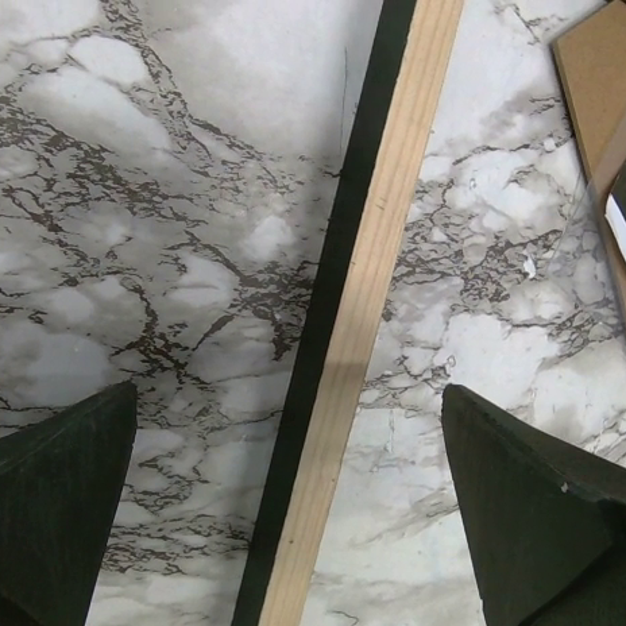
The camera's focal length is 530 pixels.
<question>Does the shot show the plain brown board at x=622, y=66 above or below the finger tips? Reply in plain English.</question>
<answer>In the shot, the plain brown board at x=622, y=66 is above the finger tips.</answer>
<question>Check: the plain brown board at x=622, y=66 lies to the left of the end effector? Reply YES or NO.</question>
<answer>NO.</answer>
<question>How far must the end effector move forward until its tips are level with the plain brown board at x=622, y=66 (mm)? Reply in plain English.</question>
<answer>The axial distance from the jaws to the plain brown board at x=622, y=66 is 127 millimetres.</answer>
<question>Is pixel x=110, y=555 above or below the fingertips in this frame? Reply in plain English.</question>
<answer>Pixel x=110, y=555 appears below the fingertips in the frame.</answer>
